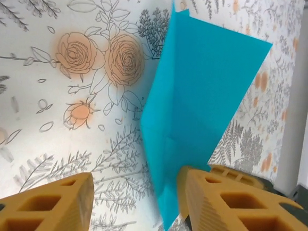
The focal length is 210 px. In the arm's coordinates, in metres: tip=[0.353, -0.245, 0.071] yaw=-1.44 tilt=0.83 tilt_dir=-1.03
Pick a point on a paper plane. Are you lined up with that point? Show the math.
Paper plane: at (201, 98)
Where the gripper would land if it went straight down: (72, 148)
Offset right in the picture ≈ 0.081 m
Offset up in the picture ≈ 0.028 m
Picture right, in the arm's axes = (cos(yaw), sin(yaw)) = (cos(-1.44), sin(-1.44)) = (0.130, -0.991)
Picture up, in the arm's axes = (-sin(yaw), cos(yaw)) = (0.991, 0.130)
Move = offset right × picture right + offset up × picture up = 0.081 × (0.130, -0.991) + 0.028 × (0.991, 0.130) = (0.038, -0.077) m
Target = tip + move = (0.353, -0.245) + (0.038, -0.077) = (0.391, -0.322) m
Distance to move = √(0.038² + (-0.077)²) = 0.086 m
Lined up (within 0.02 m)? 0.086 ≥ 0.02, so no
